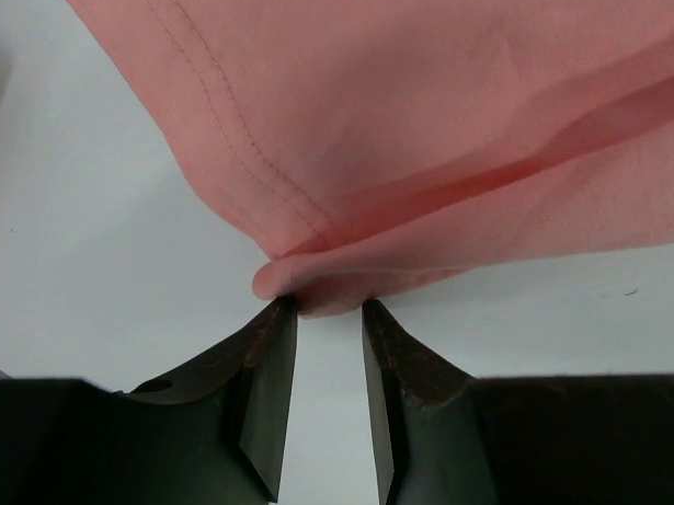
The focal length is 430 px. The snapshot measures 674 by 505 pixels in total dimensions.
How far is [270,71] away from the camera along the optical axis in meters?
0.109

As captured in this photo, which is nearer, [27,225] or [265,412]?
[265,412]

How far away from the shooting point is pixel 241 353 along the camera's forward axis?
0.305ft

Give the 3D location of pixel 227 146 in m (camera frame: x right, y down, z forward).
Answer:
(-0.031, -0.030, 0.123)

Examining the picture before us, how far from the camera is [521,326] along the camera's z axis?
0.456 feet

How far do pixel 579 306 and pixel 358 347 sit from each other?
80 millimetres

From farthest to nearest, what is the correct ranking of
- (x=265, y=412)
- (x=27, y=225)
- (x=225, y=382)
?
(x=27, y=225) → (x=265, y=412) → (x=225, y=382)

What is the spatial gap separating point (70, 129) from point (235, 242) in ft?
0.210

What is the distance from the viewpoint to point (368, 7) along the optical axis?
93 millimetres

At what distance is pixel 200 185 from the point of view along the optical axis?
133 mm

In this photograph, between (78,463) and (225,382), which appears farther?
(225,382)

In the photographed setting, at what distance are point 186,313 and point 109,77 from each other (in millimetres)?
101

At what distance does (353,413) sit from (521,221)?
0.142 meters

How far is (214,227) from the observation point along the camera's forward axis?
0.150m

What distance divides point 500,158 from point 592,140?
20 mm

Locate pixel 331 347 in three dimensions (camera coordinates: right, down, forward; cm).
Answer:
(-0.2, 3.9, 17.5)

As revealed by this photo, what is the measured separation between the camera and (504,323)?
0.140 meters

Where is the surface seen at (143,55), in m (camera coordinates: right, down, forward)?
(-0.053, -0.053, 0.116)

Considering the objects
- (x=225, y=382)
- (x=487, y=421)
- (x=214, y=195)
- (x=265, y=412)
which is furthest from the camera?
(x=214, y=195)

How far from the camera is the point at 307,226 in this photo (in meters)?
0.133

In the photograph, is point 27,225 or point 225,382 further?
point 27,225

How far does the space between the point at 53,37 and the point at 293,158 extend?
76 mm

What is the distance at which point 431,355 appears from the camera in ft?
0.300
